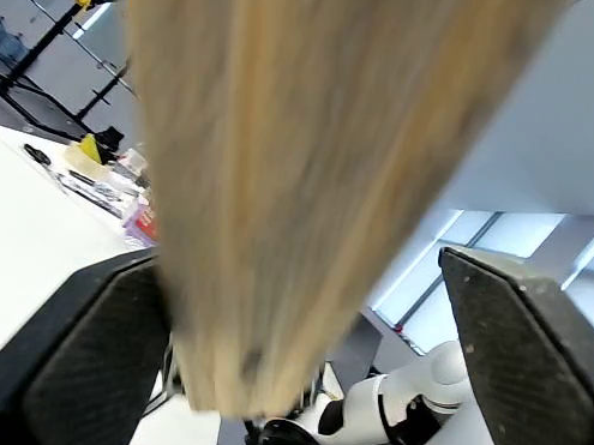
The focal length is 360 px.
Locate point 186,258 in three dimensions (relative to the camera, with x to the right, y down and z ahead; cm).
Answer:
(-2.3, 0.8, 7.9)

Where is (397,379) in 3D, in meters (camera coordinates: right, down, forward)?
(0.112, 0.174, 0.388)

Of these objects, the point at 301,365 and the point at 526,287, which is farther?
the point at 301,365

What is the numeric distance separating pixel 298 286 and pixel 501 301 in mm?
41

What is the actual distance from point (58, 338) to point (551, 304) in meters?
0.080

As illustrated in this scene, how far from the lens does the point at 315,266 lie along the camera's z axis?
0.077 metres

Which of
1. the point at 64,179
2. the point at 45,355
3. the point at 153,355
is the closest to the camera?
the point at 45,355

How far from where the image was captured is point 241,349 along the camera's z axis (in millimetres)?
93

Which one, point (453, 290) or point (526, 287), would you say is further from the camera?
point (453, 290)

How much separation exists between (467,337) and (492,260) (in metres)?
0.019

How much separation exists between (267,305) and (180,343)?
0.097ft

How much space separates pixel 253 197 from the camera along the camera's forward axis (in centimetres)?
6.8

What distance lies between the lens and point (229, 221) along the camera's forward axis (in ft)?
0.234

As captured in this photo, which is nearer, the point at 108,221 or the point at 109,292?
the point at 109,292

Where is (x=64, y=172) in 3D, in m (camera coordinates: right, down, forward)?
(-0.523, -0.112, 0.874)

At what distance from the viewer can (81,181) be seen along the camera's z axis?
2.966 ft

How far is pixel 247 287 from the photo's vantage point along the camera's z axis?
0.080 metres

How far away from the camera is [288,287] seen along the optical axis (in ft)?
0.264

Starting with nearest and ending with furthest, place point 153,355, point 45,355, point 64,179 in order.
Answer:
1. point 45,355
2. point 153,355
3. point 64,179

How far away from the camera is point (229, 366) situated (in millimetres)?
99

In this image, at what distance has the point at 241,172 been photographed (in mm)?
65
